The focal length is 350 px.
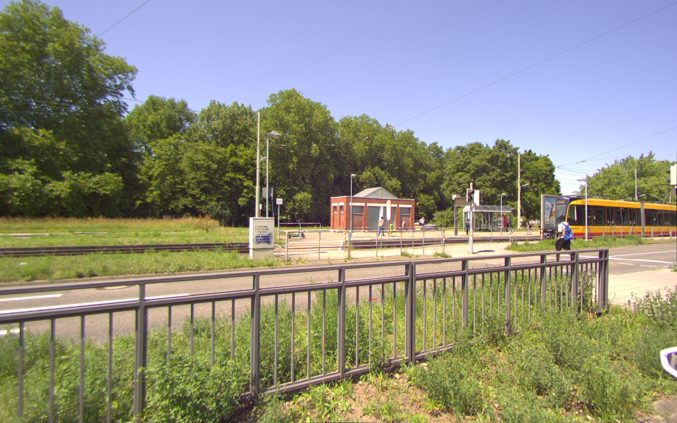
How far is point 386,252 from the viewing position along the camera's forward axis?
14.7 meters

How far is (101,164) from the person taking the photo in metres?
38.3

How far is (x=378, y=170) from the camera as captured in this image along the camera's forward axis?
6778cm

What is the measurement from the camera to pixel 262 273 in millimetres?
10033

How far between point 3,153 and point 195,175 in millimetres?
19384

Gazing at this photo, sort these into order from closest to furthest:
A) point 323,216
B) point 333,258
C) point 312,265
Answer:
point 312,265
point 333,258
point 323,216

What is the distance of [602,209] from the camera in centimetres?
3007

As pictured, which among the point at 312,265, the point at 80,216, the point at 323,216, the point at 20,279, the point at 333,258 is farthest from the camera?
the point at 323,216

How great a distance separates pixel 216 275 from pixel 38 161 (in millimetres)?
35856

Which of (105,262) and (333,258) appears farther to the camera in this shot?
(333,258)

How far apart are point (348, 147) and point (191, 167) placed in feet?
118

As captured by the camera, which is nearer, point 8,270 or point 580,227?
point 8,270

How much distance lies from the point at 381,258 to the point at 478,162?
53050 mm

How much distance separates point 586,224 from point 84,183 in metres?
46.2

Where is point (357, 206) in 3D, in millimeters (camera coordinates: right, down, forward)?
(1634, -680, 33838)

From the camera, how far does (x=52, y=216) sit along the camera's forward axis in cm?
3471

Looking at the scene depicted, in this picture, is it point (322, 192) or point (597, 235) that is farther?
point (322, 192)

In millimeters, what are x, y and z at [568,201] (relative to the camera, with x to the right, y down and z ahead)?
(17497, -970, 26667)

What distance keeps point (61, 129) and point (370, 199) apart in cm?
3258

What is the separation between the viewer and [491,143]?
62587mm

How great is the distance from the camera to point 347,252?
13.1 m

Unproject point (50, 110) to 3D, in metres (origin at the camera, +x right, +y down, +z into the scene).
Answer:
(-30.24, -10.33, 36.20)

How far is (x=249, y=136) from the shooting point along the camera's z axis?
53.8 m
